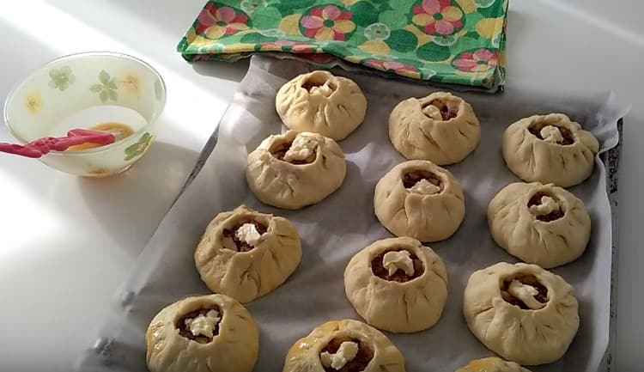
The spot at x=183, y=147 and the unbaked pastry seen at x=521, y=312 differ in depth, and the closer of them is the unbaked pastry seen at x=521, y=312.
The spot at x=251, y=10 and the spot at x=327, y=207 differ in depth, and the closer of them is the spot at x=327, y=207.
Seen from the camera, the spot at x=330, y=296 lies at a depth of 36.7 inches.
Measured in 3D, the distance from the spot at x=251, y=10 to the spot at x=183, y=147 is 8.0 inches.
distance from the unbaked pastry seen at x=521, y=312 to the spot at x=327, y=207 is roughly 8.2 inches
